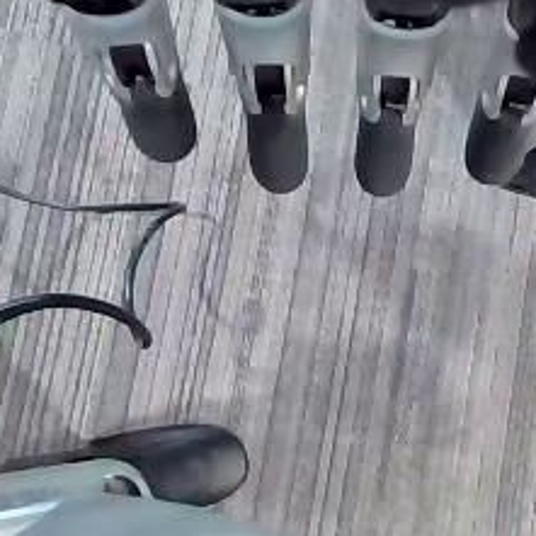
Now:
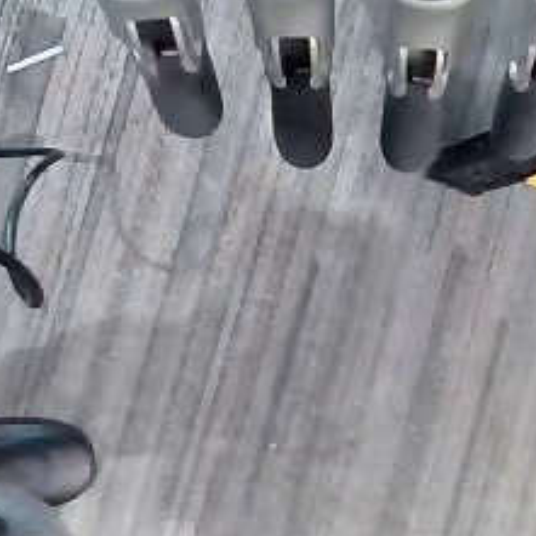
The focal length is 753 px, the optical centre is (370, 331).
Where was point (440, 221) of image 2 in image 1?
[517, 224]
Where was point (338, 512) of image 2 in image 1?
[460, 498]
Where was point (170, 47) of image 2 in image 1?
on the gripper
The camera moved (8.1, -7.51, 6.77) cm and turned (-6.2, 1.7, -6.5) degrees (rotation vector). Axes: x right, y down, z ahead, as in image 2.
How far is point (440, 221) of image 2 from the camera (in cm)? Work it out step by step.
Same point in image 1: (517, 224)
Lens distortion: small
Without the rotation = (517, 224) rotated by (6.2, -1.7, 6.5) degrees = (513, 157)
Disparity in x = 513 - 440 = 73 px
Pixels from centre = 513 - 370 = 143 px
Depth = (focal length * move right - pixels from centre * move ahead) / disparity = (753 * 8.1 - 143 * 6.77) / 73 = (6099.3 - 968.11) / 73 = 5131.19 / 73 = 70.3 cm
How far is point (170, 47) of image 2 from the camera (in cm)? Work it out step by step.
Same point in image 1: it moves with the camera, so can't triangulate
Depth ≈ 14.6 cm
